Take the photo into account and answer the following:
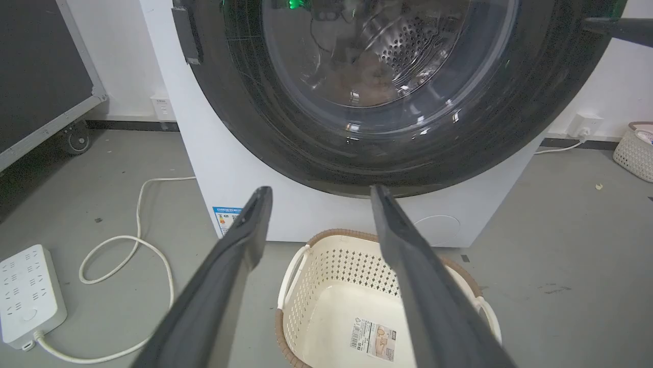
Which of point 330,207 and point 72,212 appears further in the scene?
point 72,212

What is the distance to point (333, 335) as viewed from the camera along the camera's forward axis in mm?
466

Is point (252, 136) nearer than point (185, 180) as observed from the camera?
Yes

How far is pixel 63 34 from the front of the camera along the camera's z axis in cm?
74.9

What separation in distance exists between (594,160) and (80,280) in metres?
1.726

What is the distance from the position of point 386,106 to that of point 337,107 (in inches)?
3.16

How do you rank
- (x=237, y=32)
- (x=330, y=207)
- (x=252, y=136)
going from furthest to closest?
1. (x=330, y=207)
2. (x=252, y=136)
3. (x=237, y=32)

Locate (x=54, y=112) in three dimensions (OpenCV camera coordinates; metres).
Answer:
(-0.863, -0.210, 0.752)

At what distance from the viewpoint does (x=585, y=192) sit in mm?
806

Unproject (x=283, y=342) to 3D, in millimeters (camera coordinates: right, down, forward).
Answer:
(-53, 217, 325)

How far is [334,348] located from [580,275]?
2.063 feet

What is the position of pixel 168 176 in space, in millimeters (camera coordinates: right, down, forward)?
(-515, -5, 815)

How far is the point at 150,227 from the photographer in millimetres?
653

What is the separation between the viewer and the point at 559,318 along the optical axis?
1.639 ft

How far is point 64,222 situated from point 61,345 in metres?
0.376

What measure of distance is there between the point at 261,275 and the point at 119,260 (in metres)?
0.347

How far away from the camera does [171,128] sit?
102.9 cm

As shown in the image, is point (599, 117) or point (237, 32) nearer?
point (237, 32)

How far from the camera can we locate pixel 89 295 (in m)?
0.509

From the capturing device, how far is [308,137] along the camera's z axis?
38.3 centimetres

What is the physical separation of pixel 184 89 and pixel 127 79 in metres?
0.800

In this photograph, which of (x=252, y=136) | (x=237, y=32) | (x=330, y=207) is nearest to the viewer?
(x=237, y=32)

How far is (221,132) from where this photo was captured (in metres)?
0.407
